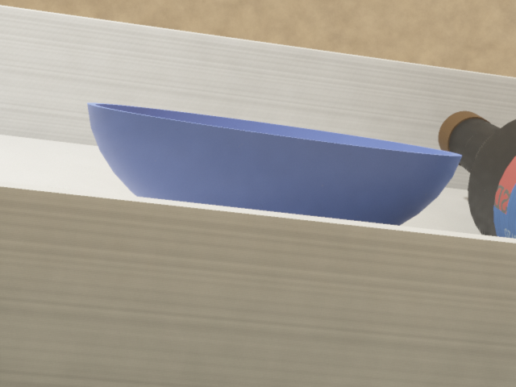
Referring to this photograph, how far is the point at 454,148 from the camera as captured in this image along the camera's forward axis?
0.75 meters

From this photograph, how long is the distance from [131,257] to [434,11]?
3.43m

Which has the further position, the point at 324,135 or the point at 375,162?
the point at 324,135

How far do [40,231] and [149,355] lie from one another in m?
0.05

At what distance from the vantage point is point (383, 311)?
15.59 inches

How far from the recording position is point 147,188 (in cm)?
45.2

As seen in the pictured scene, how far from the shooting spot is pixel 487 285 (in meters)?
0.40

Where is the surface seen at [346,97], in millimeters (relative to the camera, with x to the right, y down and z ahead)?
(52, -57, 791)

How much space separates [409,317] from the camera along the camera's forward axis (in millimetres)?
398

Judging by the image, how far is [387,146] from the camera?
53.2 cm

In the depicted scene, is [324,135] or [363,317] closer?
[363,317]

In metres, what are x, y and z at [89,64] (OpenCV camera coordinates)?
(-0.095, -0.073, 0.757)

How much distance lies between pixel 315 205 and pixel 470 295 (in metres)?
0.06

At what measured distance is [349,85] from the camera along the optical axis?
0.79 m

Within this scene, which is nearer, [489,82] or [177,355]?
[177,355]

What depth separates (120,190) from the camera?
2.223 ft

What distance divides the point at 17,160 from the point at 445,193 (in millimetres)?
259
